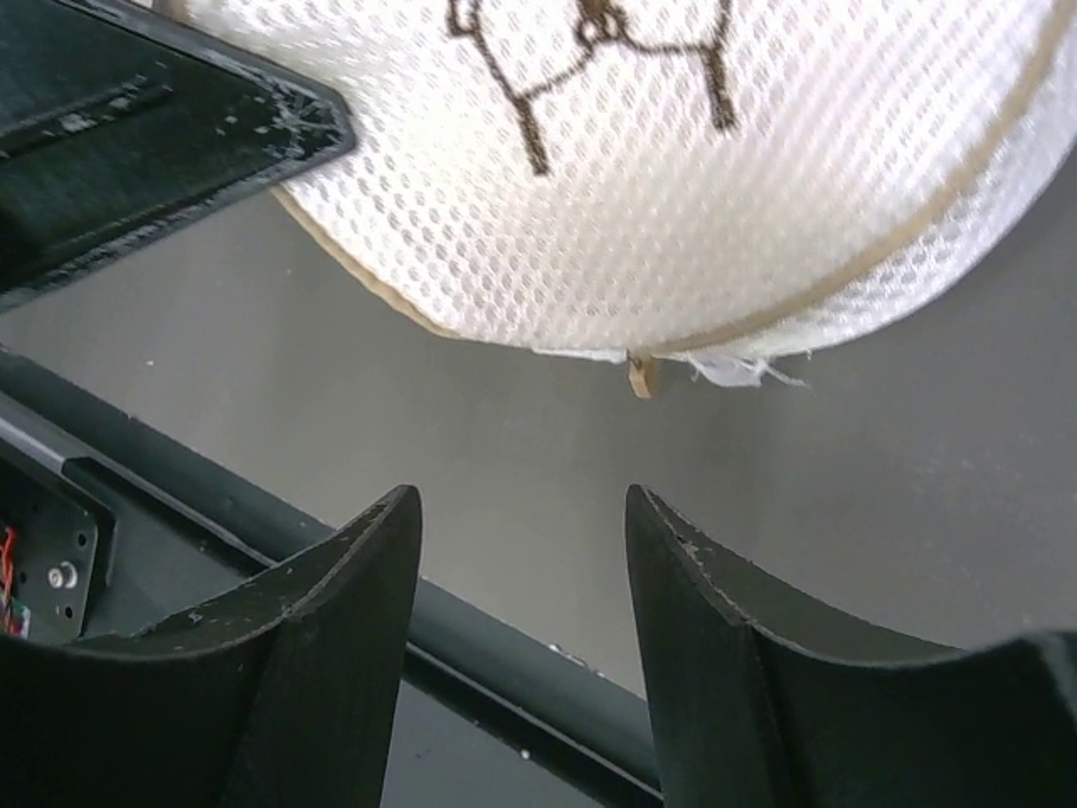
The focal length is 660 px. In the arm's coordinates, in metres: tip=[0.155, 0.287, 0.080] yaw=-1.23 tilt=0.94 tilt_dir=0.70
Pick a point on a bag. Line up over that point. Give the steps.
Bag: pixel (673, 187)
Spot straight below the gripper: (619, 469)
Error right in the picture ≈ 0.033 m
Error up in the picture ≈ 0.066 m
Picture right, in the arm's axes = (cos(yaw), sin(yaw)) = (cos(-1.23), sin(-1.23)) = (0.334, -0.942)
Picture up, in the arm's axes = (-sin(yaw), cos(yaw)) = (0.942, 0.334)
Move = error right × picture right + error up × picture up = 0.033 × (0.334, -0.942) + 0.066 × (0.942, 0.334) = (0.073, -0.009) m
Goal = tip + move = (0.155, 0.287) + (0.073, -0.009) = (0.228, 0.278) m
Distance to move = √(0.073² + (-0.009)²) = 0.074 m
Lined up before moving (within 0.02 m)? 0.074 ≥ 0.02, so no
